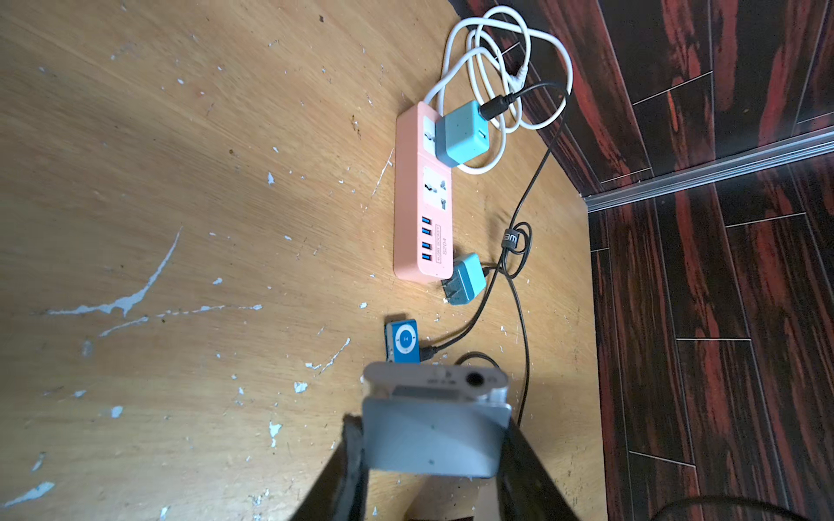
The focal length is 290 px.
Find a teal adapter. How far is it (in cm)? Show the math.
Position in the image: (461, 134)
Opposite edges: (436, 147), (487, 122)
Span in pixels = sqrt((487 - 436)**2 + (147 - 122)**2) = 57 px
Physical span ~ 5.1 cm
Distance from the camera = focal length * physical span / span in pixels = 290 * 5.1 / 57 = 25.9 cm
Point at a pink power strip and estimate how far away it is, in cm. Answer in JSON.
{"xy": [424, 263], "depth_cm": 25.2}
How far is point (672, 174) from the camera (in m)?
0.71
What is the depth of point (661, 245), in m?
0.70
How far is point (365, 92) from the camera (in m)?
0.27
